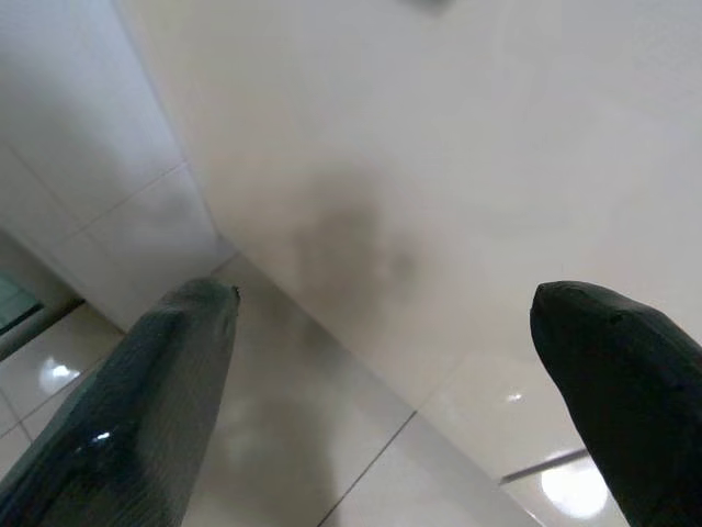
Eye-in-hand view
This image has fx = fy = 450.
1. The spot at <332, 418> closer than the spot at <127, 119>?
no
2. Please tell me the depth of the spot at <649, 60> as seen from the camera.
Along the camera's viewing axis, the spot at <649, 60> is 6.7 inches out.
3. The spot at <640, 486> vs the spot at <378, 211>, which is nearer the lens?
Between the spot at <640, 486> and the spot at <378, 211>, the lens is nearest to the spot at <640, 486>.
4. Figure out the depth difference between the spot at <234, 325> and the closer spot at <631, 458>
The depth gap between the spot at <631, 458> and the farther spot at <234, 325> is 1.1 inches.
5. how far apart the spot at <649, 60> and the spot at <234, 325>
distance from the spot at <649, 60> to the spot at <234, 325> is roughly 7.2 inches
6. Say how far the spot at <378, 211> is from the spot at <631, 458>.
Taking depth into account, the spot at <378, 211> and the spot at <631, 458> are 13.3 inches apart.
